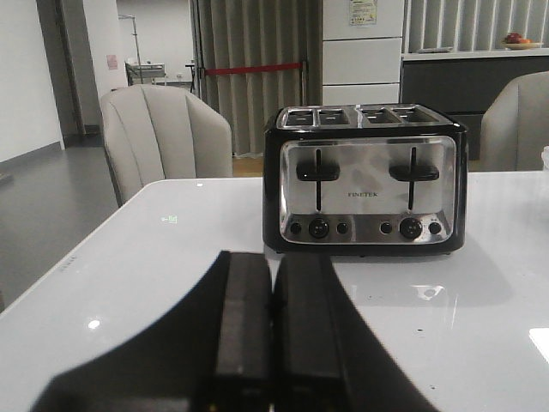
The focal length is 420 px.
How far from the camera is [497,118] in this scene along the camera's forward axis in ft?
5.159

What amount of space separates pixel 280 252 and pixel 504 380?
295mm

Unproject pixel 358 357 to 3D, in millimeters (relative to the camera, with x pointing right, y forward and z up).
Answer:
(15, 75, -30)

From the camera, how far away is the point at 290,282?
0.100m

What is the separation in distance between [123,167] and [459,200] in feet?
3.961

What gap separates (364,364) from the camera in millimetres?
74

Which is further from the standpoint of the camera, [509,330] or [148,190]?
[148,190]

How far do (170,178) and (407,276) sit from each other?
1.277 metres

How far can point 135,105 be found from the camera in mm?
1550

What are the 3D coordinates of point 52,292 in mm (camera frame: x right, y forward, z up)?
(-268, 512, -127)

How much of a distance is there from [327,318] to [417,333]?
0.368 metres

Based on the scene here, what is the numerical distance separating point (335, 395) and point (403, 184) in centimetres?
48.0

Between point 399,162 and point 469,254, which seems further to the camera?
point 469,254

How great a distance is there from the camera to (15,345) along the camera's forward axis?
41.9 centimetres

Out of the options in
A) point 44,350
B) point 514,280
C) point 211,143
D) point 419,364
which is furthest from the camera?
point 211,143

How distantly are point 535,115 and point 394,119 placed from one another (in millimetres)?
1275

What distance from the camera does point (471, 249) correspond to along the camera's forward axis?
58.1 centimetres

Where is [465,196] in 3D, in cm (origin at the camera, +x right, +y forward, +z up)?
(23.7, 52.8, -1.1)

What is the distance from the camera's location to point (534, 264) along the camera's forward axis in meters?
0.533

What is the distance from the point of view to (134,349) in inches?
2.73

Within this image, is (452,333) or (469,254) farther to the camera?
(469,254)

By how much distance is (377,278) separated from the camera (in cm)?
51.5

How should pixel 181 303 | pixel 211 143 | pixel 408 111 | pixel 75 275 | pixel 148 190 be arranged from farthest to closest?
pixel 211 143 > pixel 148 190 > pixel 408 111 > pixel 75 275 > pixel 181 303
